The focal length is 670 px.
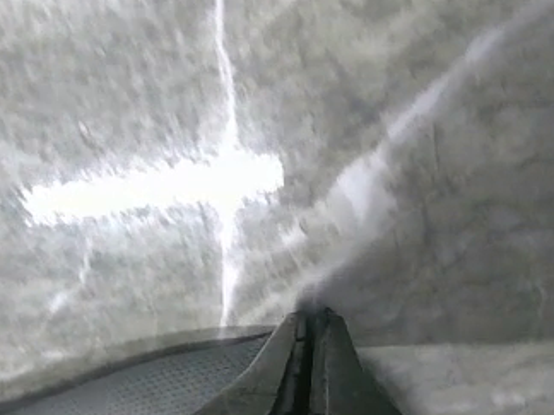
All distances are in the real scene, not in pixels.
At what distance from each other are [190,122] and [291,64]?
0.076 ft

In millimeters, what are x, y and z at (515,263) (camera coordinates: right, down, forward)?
(48, 11, 131)

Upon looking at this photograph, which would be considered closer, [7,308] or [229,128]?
[229,128]

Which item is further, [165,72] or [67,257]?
[67,257]

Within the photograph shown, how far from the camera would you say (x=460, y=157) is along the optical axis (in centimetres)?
12.4

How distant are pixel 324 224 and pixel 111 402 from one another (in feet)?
0.251

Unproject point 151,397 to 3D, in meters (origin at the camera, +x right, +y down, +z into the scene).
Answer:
(-0.031, 0.047, 0.167)

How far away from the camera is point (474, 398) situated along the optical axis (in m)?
0.149

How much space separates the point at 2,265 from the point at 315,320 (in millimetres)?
73

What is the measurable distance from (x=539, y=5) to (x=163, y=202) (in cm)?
8.1

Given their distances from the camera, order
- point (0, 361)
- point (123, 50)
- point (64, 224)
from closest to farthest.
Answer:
1. point (123, 50)
2. point (64, 224)
3. point (0, 361)

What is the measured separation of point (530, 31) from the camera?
11.1 cm

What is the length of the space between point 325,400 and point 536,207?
6.0 cm

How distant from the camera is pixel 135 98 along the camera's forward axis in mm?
132

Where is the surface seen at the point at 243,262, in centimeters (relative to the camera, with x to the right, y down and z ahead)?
(-0.7, 1.2, 14.4)

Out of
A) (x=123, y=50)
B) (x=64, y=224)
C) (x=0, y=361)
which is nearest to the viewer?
(x=123, y=50)

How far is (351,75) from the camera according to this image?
0.121 meters

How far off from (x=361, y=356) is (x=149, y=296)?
50 mm

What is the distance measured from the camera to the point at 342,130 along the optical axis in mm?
126

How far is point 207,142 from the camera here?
0.133m

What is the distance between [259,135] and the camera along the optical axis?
5.13 inches

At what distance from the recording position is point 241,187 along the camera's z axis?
0.446 feet
